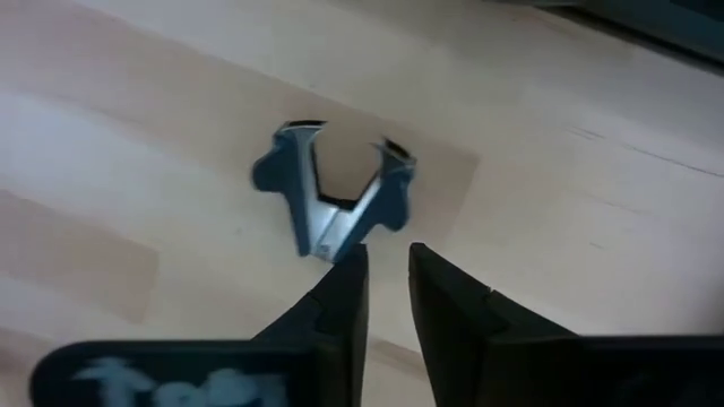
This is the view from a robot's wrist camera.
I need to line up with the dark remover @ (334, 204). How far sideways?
2.0 cm to the left.
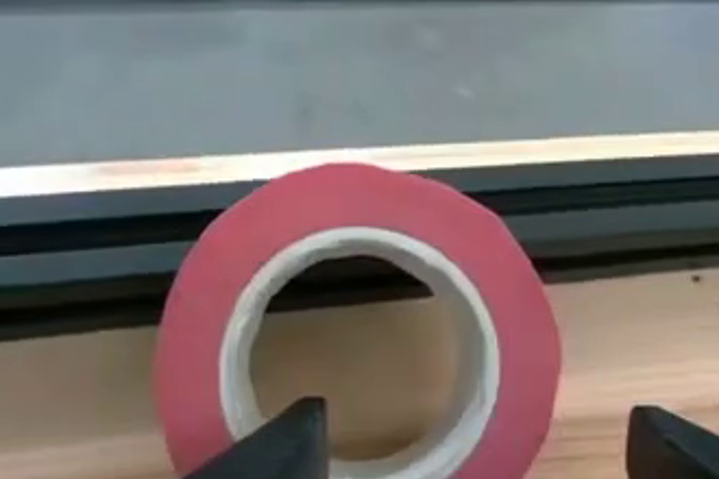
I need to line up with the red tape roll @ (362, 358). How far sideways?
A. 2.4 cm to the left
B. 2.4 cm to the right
A
